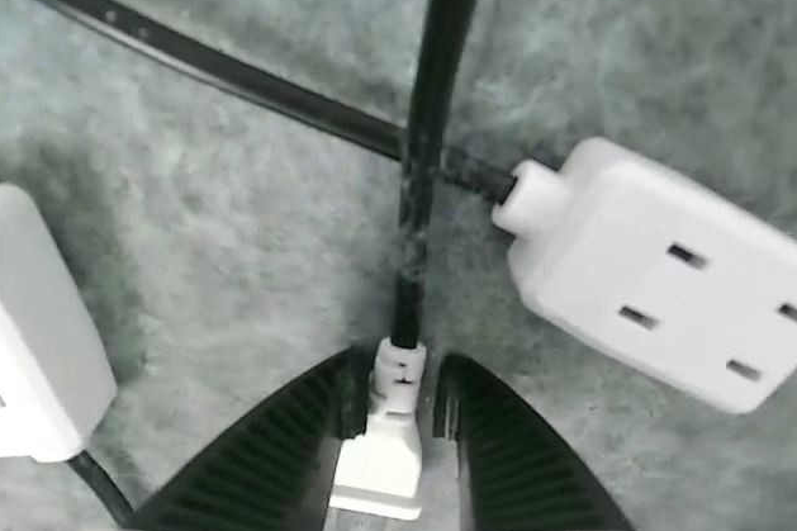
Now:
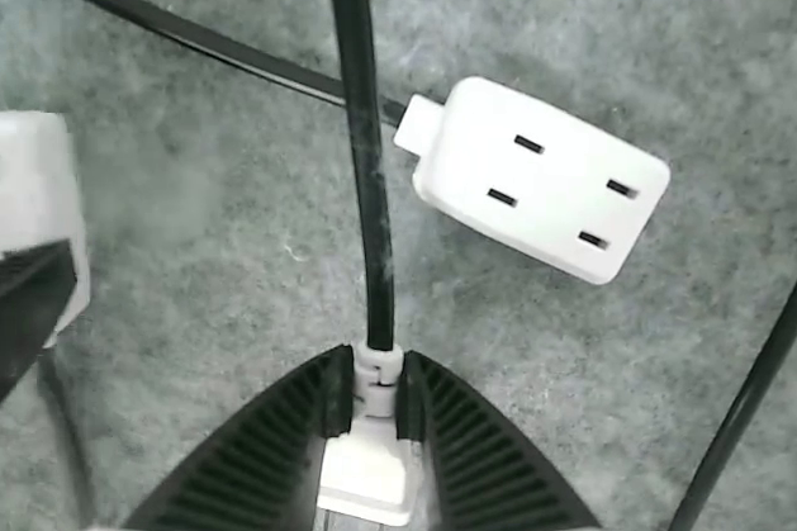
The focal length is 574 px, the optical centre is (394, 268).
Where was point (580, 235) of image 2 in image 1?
[729, 363]
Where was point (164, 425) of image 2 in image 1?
hidden
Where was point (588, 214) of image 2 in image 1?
[746, 342]
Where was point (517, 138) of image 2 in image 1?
[673, 248]
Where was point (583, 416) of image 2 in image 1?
[667, 507]
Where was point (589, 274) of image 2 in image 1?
[725, 403]
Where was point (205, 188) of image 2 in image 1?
[236, 251]
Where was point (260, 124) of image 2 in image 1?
[310, 178]
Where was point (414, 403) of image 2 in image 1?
on the gripper
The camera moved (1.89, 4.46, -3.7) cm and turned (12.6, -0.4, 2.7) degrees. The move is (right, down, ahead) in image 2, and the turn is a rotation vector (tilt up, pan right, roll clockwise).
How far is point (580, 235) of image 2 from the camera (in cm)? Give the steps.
Match in image 1: (729, 363)
Lens distortion: small
Without the rotation = (729, 363) rotated by (-12.6, 0.4, -2.7) degrees = (762, 483)
Disparity in y = 483 - 235 = 248 px
Pixels from centre = 483 - 268 = 215 px
Depth = (focal length * move down - pixels from centre * move ahead) / disparity = (574 * 4.46 - 215 * (-3.7)) / 248 = (2560.04 - (-795.5)) / 248 = 3355.54 / 248 = 13.5 cm
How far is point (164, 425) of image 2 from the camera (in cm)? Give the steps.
Match in image 1: hidden, so can't triangulate
Depth by eye: about 16.9 cm
